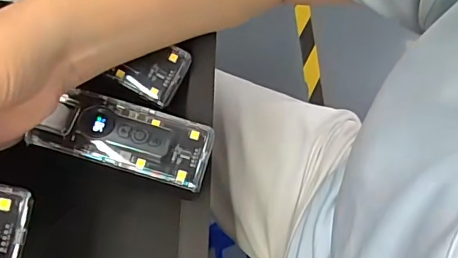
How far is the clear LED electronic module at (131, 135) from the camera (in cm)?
29.6
